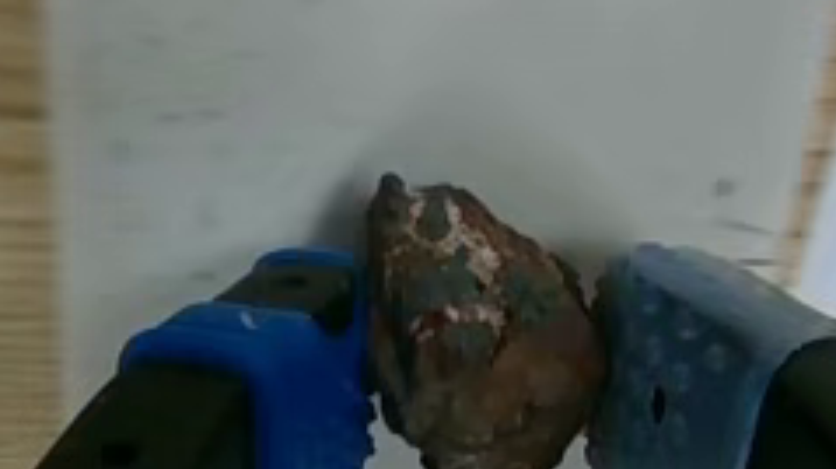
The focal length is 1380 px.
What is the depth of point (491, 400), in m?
0.127
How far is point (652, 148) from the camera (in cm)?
10.9
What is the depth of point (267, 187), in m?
0.110
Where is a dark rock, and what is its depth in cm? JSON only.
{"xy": [487, 365], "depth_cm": 12.6}
